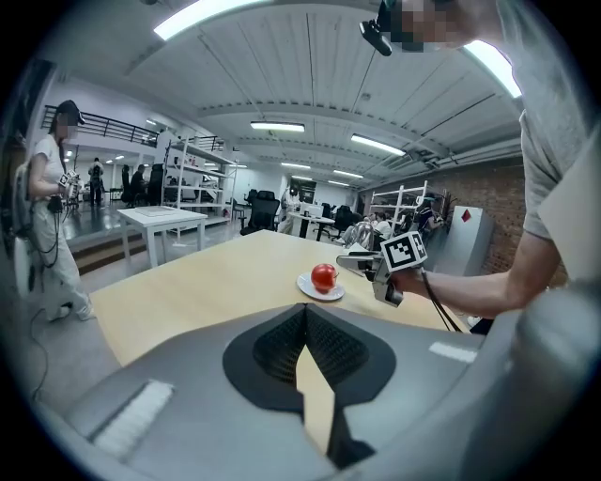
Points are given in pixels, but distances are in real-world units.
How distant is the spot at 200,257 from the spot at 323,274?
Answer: 441 mm
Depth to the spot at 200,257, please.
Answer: 454 mm
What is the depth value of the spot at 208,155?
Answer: 2696 mm
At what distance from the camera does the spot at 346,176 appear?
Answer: 4839 mm
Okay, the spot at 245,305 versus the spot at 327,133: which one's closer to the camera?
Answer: the spot at 245,305
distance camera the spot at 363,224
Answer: 736 mm
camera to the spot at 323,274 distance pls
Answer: 382 mm
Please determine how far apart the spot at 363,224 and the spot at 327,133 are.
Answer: 3485 mm
